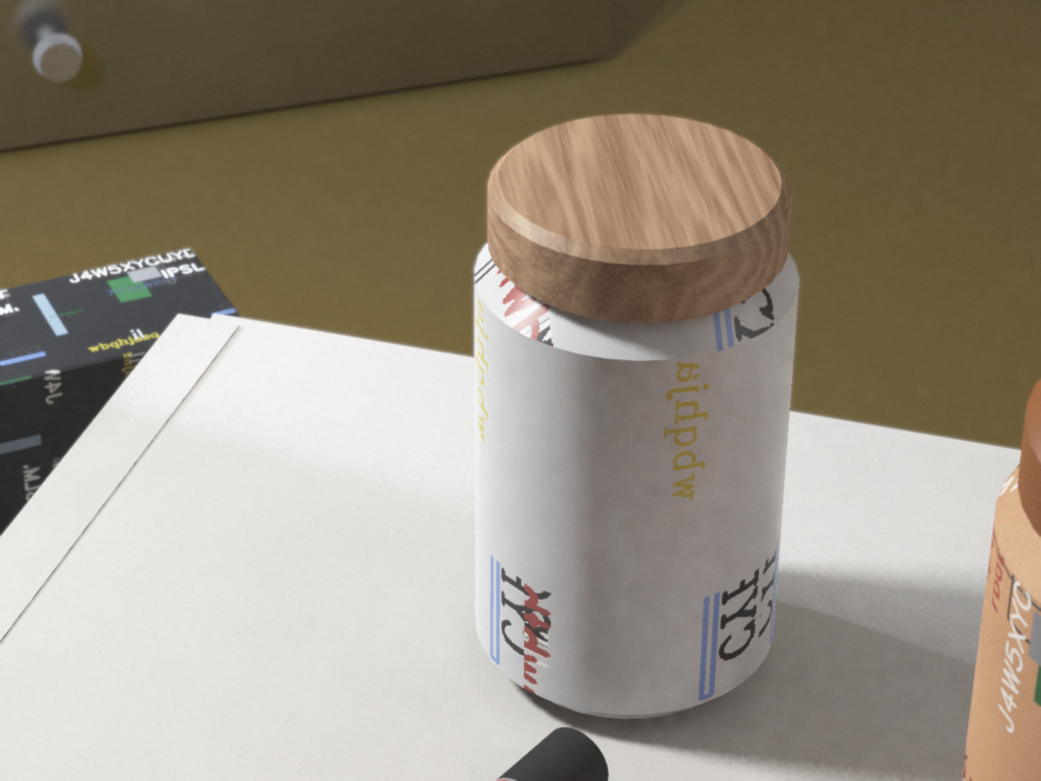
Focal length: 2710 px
**Question:** Tell me the distance from the viewpoint to pixel (120,6).
**Answer:** 1569 mm.

**Question:** Measure the straight-line distance from the jar at (631,412) to pixel (153,577).
**Answer:** approx 132 mm

**Question:** Distance from pixel (50,464) to pixel (193,320)?
**Answer:** About 263 mm.

**Question:** how far apart pixel (213,607) and pixel (198,397)
**Answer:** 80 mm or so.

**Question:** Check which of pixel (198,397) and pixel (50,464) is farther from the camera.
**Answer:** Probably pixel (50,464).

**Question:** Is it the jar at (631,412) or pixel (193,320) that's farther from the camera?
**Answer:** That would be pixel (193,320).

**Question:** Seen from the camera, which is farther off, pixel (630,298) or pixel (213,607)?
**Answer:** Pixel (213,607), by depth.

**Question:** distance pixel (630,298) and pixel (120,6)
**Answer:** approx 1144 mm

